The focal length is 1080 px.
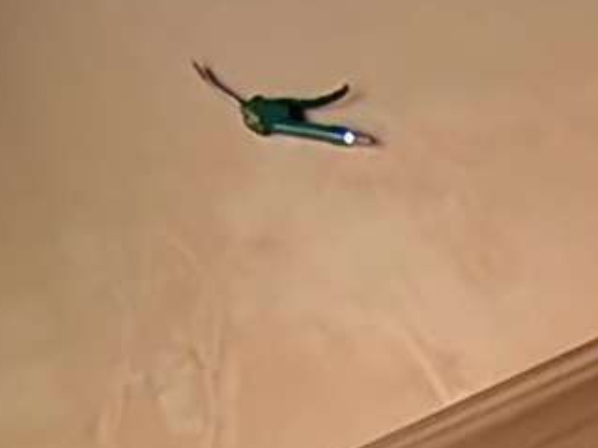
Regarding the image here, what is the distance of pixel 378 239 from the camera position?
110.2 cm

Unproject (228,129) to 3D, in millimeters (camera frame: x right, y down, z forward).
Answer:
(-95, -131, 1542)

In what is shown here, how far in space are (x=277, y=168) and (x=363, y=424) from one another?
0.369 metres

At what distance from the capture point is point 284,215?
3.828ft

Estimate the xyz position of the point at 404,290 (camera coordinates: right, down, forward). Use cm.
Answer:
(10.4, 6.5, 106.1)

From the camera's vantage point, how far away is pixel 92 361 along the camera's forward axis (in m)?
1.138

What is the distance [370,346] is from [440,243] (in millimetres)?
157

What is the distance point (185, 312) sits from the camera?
3.468ft

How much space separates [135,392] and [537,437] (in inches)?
15.63

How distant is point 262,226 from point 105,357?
20.9 centimetres

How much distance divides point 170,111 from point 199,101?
0.208 feet

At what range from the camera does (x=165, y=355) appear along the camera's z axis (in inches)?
40.33

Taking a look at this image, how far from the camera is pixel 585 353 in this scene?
3.290 feet

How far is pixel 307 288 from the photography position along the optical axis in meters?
1.069

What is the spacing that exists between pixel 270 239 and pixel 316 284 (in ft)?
0.318

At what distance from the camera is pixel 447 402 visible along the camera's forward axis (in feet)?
3.187

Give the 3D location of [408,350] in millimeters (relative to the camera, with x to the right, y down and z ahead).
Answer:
(103, 119, 1016)

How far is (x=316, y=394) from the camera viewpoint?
986 mm

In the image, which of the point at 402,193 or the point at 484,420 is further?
the point at 402,193
